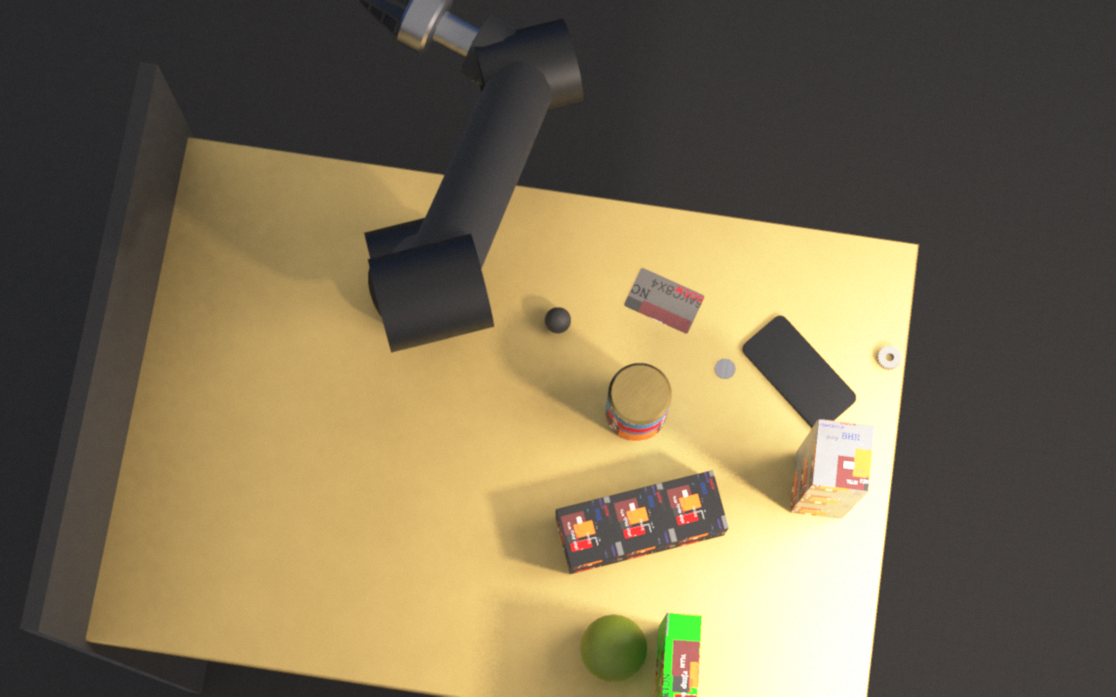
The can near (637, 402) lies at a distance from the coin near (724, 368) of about 17 centimeters.
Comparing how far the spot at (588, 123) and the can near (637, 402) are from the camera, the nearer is the can near (637, 402).
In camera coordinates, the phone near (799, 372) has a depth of 244 centimeters.
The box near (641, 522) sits 234 centimeters from the camera.
